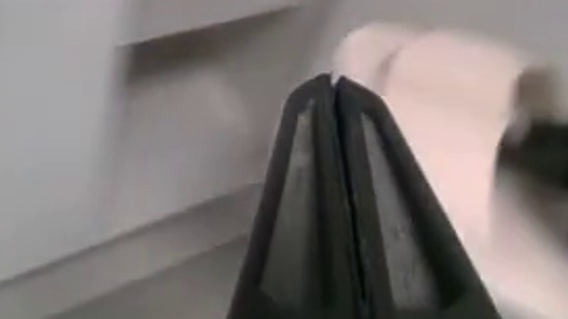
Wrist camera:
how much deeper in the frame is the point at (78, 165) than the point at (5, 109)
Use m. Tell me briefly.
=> Something like 0.06m.
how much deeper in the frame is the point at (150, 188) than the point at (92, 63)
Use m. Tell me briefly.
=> Something like 0.11m.
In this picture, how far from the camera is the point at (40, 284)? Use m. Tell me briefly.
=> Approximately 0.44m.
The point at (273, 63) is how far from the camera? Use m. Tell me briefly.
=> The point at (273, 63) sits about 0.47m away.
